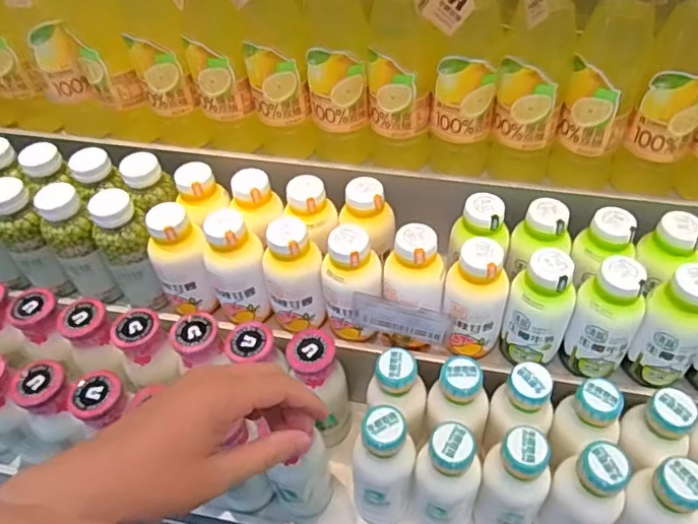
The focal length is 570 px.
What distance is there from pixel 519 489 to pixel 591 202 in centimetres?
30.0

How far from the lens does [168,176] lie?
65.1 cm

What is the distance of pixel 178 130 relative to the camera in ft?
2.266

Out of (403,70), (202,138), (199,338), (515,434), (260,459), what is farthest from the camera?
(202,138)

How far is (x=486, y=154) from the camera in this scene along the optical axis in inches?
25.38

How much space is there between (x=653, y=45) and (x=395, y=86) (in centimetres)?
24.4

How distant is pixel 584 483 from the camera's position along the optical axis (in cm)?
49.6

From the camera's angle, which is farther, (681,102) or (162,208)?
(162,208)

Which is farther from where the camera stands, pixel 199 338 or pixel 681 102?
pixel 199 338

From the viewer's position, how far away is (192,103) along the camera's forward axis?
2.165 feet

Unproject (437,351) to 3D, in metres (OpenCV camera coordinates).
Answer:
(0.099, 0.099, 0.636)

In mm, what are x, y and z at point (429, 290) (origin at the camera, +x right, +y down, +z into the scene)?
(81, 28, 572)

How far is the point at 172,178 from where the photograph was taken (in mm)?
646

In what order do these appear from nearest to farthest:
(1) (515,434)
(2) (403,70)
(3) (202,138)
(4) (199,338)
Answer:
(1) (515,434) < (2) (403,70) < (4) (199,338) < (3) (202,138)

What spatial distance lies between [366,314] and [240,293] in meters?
0.139

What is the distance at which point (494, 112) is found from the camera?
581 mm

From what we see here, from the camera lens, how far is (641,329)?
1.795 feet

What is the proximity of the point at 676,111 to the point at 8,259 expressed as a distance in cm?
74.0

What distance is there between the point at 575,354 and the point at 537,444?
4.65 inches

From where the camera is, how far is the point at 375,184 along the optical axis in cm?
59.5

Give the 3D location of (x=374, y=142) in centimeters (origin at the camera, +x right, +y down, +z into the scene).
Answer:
(3.0, -14.0, 65.7)

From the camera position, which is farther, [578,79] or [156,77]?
[156,77]

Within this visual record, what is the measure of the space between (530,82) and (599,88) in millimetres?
64
